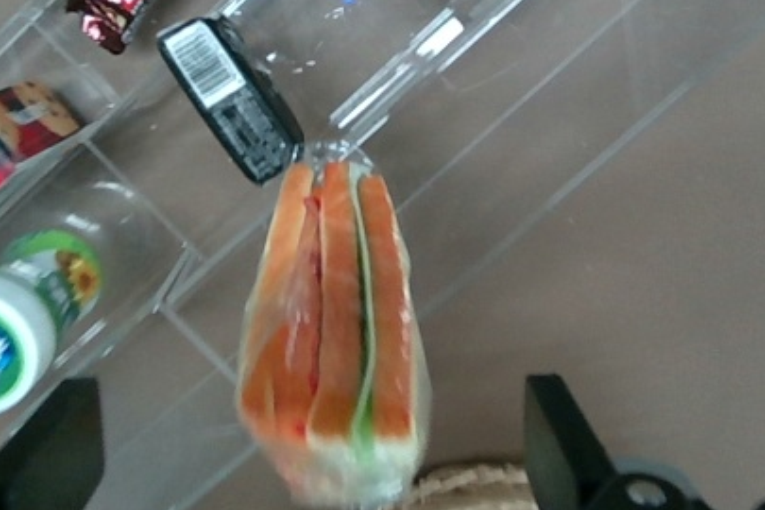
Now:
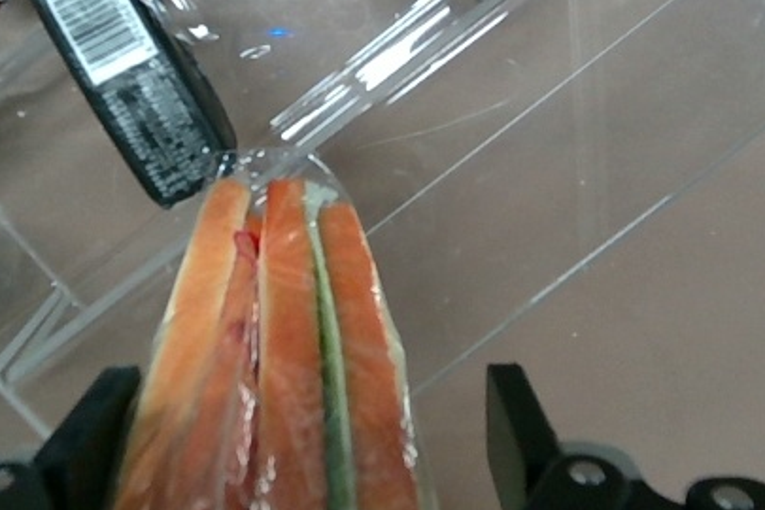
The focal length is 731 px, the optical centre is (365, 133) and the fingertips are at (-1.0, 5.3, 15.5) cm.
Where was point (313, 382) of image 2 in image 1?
[353, 282]
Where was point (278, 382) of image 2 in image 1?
[333, 282]
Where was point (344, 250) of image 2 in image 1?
[374, 205]
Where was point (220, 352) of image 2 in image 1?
[299, 267]
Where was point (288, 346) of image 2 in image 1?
[338, 263]
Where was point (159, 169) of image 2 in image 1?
[253, 159]
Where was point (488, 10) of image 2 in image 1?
[481, 20]
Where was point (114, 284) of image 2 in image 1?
[225, 241]
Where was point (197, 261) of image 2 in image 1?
[281, 217]
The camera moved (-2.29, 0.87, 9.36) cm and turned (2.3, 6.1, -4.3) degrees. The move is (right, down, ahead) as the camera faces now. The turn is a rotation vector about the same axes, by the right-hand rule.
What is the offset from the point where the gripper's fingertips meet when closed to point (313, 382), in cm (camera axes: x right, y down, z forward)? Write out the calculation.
In image 1: (353, 282)
Lens distortion: small
Without the rotation = (353, 282) rotated by (-2.3, -6.1, 4.3) degrees = (262, 310)
Shift in y = 310 - 382 = -72 px
Pixels from centre = 310 - 133 = 177 px
Depth = (focal length * move down - pixels from centre * move ahead) / shift = (731 * 0.87 - 177 * 9.36) / (-72) = (635.97 - 1656.72) / (-72) = -1020.75 / (-72) = 14.2 cm
Right of the camera = (x - centre x) * depth / focal length = (313 - 365) * 14.2 / 731 = -1.0 cm
Down from the camera = (y - centre y) * depth / focal length = (382 - 133) * 14.2 / 731 = 4.8 cm
Offset = (right, down, depth) - fingertips = (-1.0, 4.8, 14.2) - (-1.0, 5.3, 15.5) = (0.0, -0.5, -1.3) cm
Between the fingers? yes
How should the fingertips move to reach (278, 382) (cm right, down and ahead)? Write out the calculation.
In image 1: (333, 282)
Lens distortion: small
Without the rotation = (333, 282) rotated by (-2.3, -6.1, 4.3) degrees = (241, 309)
Shift in y = 309 - 382 = -73 px
Pixels from centre = 309 - 133 = 176 px
Depth = (focal length * move down - pixels from centre * move ahead) / shift = (731 * 0.87 - 176 * 9.36) / (-73) = (635.97 - 1647.36) / (-73) = -1011.39 / (-73) = 13.9 cm
Right of the camera = (x - centre x) * depth / focal length = (278 - 365) * 13.9 / 731 = -1.7 cm
Down from the camera = (y - centre y) * depth / focal length = (382 - 133) * 13.9 / 731 = 4.7 cm
Offset = (right, down, depth) - fingertips = (-1.7, 4.7, 13.9) - (-1.0, 5.3, 15.5) = (-0.7, -0.6, -1.6) cm
Between the fingers? yes
